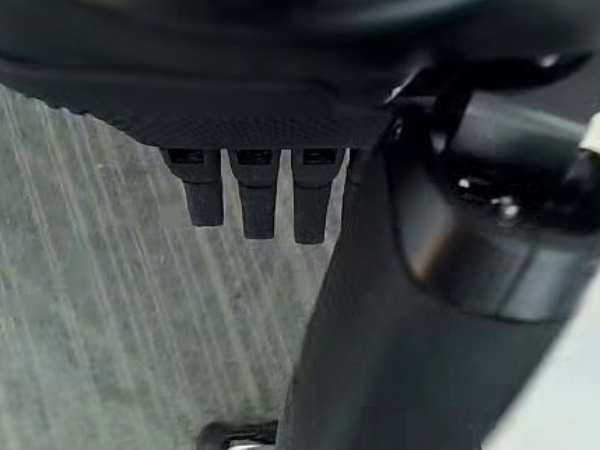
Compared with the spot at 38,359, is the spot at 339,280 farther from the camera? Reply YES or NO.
NO

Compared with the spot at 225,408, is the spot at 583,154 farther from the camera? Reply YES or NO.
NO

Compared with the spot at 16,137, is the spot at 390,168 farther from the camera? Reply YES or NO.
NO

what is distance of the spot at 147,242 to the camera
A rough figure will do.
55 cm

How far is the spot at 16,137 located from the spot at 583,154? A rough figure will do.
65 cm

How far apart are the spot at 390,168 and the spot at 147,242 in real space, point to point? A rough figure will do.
54 cm

